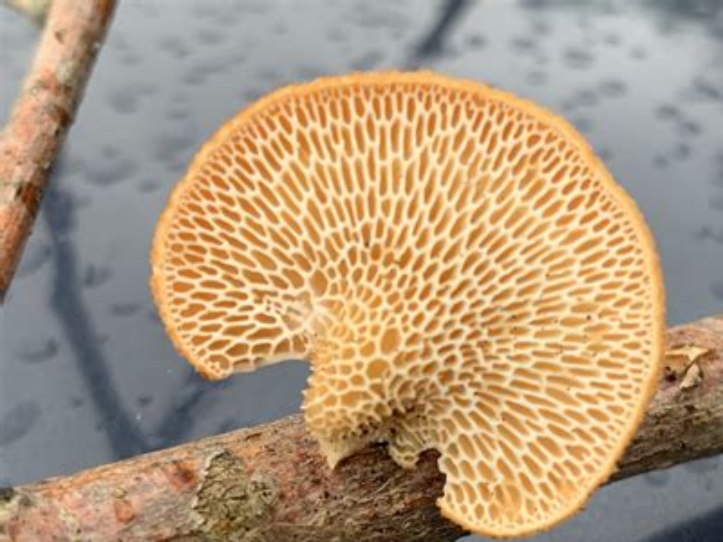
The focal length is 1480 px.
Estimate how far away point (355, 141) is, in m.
0.14
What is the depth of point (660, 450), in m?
0.16
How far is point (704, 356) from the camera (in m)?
0.16
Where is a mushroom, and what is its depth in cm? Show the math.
Position in the image: (423, 282)
Edges: (199, 156), (644, 405)
Span in pixels = √((644 - 199)² + (405 - 156)²) = 510 px
True span ≈ 4.7 cm
Depth = focal length × true span / span in pixels = 1480 × 4.7 / 510 = 13.6 cm
